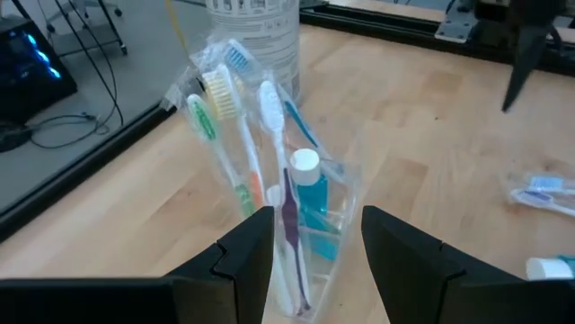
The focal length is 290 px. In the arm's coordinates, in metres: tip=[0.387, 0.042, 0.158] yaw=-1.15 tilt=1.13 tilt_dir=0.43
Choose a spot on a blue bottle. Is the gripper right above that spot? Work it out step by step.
Blue bottle: at (308, 194)
Going straight down, the gripper lands: below the image
Offset right in the image ~ 0.003 m
Offset up in the image ~ 0.082 m
Image right, in the arm's axes = (cos(yaw), sin(yaw)) = (cos(-1.15), sin(-1.15)) = (0.408, -0.913)
Image up, in the arm's axes = (-sin(yaw), cos(yaw)) = (0.913, 0.408)
Move = offset right * image right + offset up * image up = 0.003 * (0.408, -0.913) + 0.082 * (0.913, 0.408) = (0.076, 0.031) m
Target = tip + move = (0.387, 0.042) + (0.076, 0.031) = (0.463, 0.073) m
Length of the move = sqrt(0.076**2 + 0.031**2) = 0.082 m
Lined up (within 0.02 m)? 0.082 >= 0.02, so no
